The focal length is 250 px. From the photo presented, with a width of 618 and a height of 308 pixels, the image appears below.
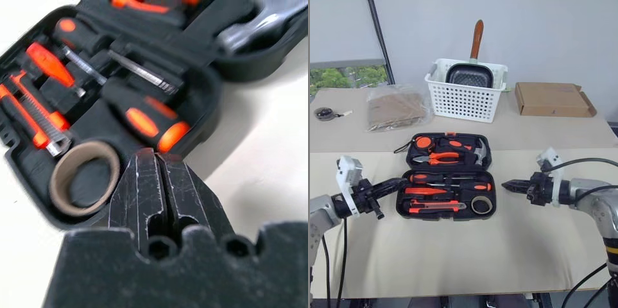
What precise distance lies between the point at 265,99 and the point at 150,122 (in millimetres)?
86

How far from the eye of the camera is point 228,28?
194 mm

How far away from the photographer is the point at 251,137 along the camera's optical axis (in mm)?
180

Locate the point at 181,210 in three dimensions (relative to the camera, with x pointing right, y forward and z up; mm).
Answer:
(7, 64, -14)

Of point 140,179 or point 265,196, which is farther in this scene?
point 265,196

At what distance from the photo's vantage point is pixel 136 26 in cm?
22.2

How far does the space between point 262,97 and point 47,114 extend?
17.6 centimetres

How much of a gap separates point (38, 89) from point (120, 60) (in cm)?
8.6

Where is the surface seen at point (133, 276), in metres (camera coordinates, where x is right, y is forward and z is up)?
(-0.004, 0.046, -0.023)

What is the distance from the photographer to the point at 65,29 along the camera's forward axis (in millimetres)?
247

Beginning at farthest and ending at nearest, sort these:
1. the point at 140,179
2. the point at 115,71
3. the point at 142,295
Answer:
the point at 115,71, the point at 140,179, the point at 142,295

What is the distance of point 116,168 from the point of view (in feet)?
0.51

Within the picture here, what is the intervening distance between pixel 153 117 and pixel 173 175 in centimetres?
10.5

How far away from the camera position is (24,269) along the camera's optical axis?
0.19 meters

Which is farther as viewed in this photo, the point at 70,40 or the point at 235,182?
the point at 70,40

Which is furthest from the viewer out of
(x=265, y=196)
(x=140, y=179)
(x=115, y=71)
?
(x=115, y=71)

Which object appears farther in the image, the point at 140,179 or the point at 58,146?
the point at 58,146

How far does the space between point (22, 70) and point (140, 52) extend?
0.419ft

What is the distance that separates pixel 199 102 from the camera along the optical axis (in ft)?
0.60

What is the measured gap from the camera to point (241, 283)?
0.151 ft

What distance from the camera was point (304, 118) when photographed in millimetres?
175

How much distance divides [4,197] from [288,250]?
9.80 inches

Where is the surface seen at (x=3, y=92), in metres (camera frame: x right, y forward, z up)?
(-0.150, 0.240, 0.061)
